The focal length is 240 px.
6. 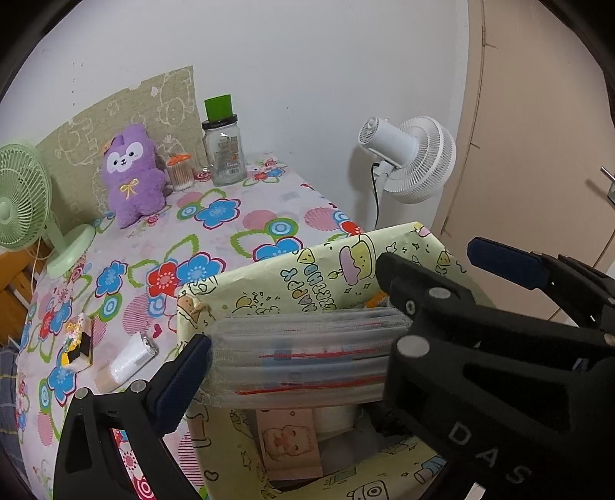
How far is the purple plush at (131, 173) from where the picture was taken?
About 33.5 cm
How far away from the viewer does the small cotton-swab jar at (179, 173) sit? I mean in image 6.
About 42.5 cm
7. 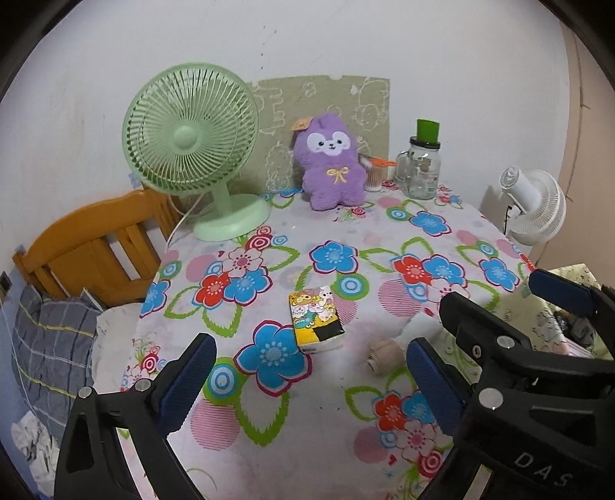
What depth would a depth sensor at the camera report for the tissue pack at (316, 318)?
About 25.4 cm
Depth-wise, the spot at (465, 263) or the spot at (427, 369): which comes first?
The spot at (427, 369)
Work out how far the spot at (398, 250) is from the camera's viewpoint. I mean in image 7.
About 36.5 cm
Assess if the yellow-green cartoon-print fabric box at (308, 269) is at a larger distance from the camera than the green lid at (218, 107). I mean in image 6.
Nope
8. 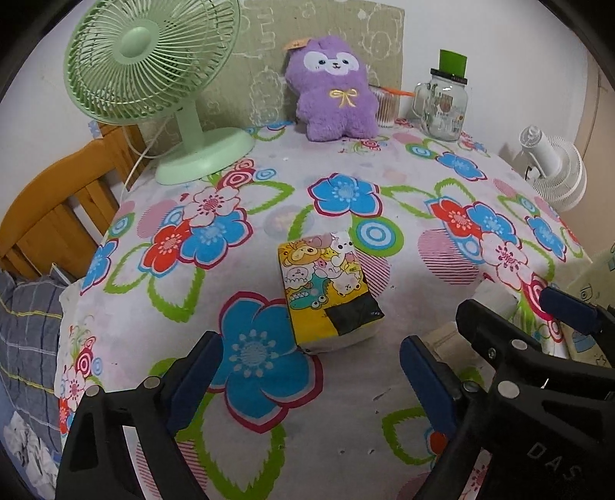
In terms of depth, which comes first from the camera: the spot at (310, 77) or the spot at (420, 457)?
The spot at (420, 457)
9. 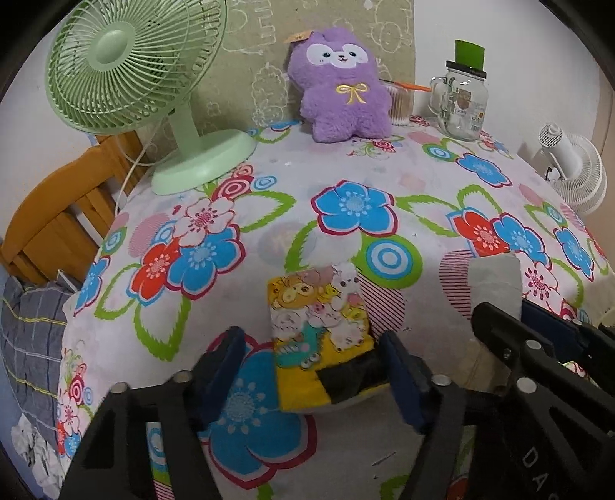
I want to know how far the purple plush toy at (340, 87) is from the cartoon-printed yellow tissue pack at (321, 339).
About 30.6 cm
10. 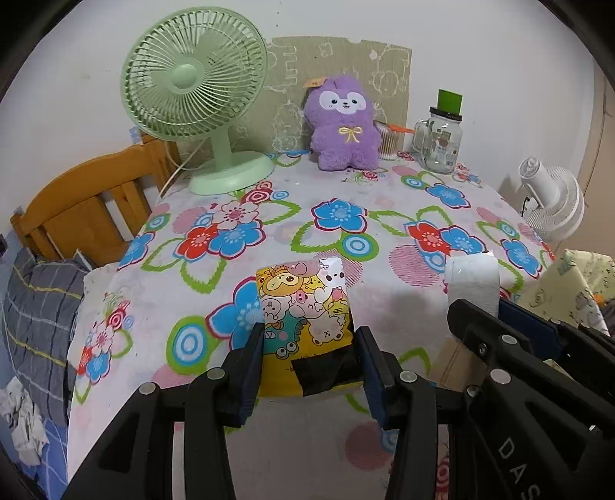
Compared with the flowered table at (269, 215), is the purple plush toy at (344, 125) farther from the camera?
Yep
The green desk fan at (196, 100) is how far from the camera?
About 22.4 cm
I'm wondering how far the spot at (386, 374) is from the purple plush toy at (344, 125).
About 41.4 cm
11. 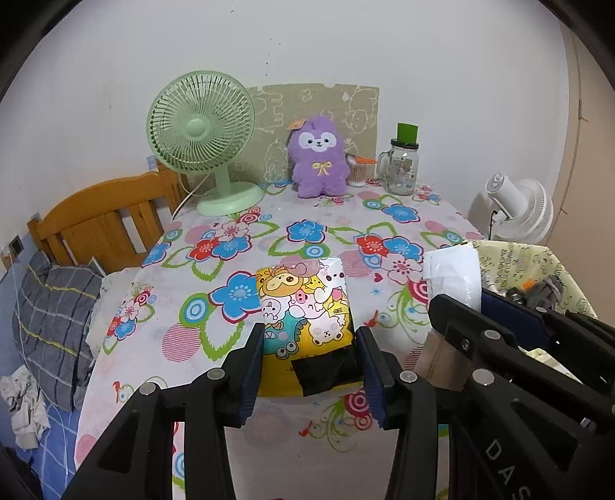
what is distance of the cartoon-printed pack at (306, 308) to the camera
About 11.5 cm
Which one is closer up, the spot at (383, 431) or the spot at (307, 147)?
The spot at (383, 431)
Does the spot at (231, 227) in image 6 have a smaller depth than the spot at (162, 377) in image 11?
Nope
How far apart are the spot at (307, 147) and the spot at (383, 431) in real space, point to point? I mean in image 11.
About 55.1 cm
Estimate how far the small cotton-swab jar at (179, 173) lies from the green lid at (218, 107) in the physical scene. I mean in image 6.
About 17.0 cm
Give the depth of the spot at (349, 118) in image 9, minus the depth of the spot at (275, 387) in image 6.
17.6 cm
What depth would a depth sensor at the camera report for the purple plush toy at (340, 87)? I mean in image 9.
About 24.3 cm
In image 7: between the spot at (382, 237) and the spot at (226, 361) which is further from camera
The spot at (382, 237)
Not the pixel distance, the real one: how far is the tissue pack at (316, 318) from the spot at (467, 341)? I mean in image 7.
About 19.0 cm
